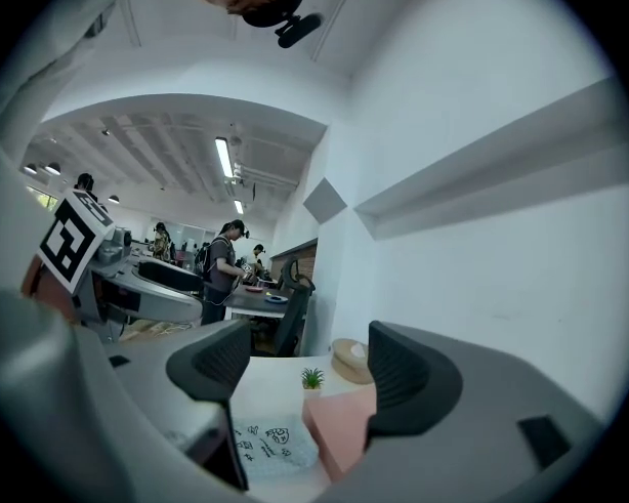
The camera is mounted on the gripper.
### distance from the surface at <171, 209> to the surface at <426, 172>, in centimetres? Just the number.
582.7

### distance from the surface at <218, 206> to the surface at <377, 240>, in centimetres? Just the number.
486.7

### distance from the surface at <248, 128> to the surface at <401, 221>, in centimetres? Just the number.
267.8

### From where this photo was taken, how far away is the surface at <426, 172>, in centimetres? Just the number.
42.5

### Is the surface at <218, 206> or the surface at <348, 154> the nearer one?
surface at <348, 154>

